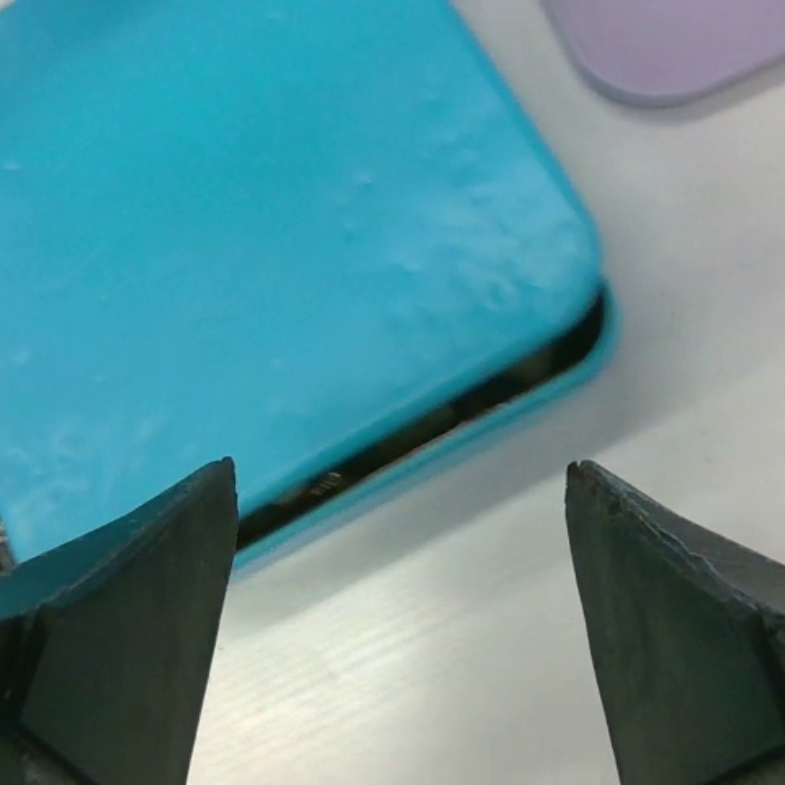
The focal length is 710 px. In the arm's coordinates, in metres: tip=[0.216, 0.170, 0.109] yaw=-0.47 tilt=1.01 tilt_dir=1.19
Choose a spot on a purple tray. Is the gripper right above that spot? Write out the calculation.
Purple tray: pixel (658, 49)
Going straight down, the gripper lands at: (442, 476)
Offset right in the picture ≈ 0.078 m
Offset up in the picture ≈ 0.151 m
Picture right, in the arm's axes = (cos(yaw), sin(yaw)) = (cos(-0.47), sin(-0.47)) = (0.892, -0.453)
Picture up, in the arm's axes = (-sin(yaw), cos(yaw)) = (0.453, 0.892)
Move = offset right × picture right + offset up × picture up = 0.078 × (0.892, -0.453) + 0.151 × (0.453, 0.892) = (0.138, 0.099) m
New position = tip + move = (0.216, 0.170) + (0.138, 0.099) = (0.354, 0.269) m
Distance to move = √(0.138² + 0.099²) = 0.170 m
Lined up (within 0.02 m)? 0.170 ≥ 0.02, so no
